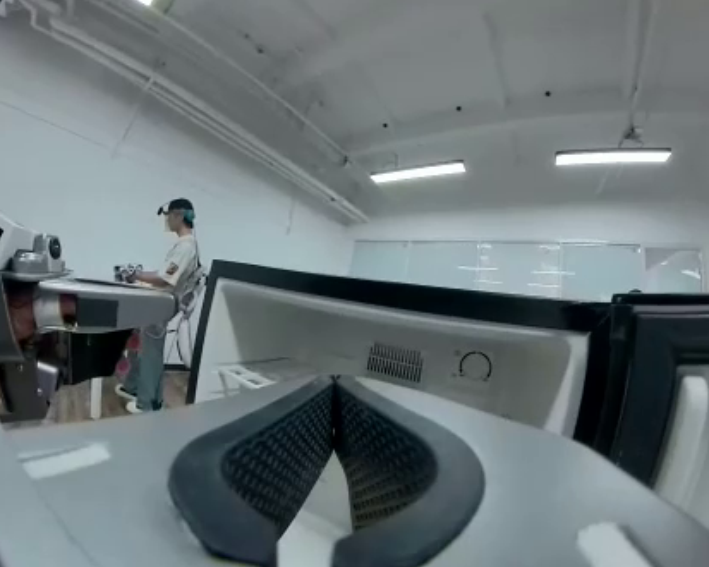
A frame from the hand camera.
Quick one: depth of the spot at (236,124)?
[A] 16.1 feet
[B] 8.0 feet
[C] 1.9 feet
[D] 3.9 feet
[B]
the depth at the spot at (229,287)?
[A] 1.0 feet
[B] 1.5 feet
[A]
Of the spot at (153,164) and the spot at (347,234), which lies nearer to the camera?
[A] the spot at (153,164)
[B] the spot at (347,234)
[A]
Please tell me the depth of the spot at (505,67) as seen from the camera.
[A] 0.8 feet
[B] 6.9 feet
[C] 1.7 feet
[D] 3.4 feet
[B]
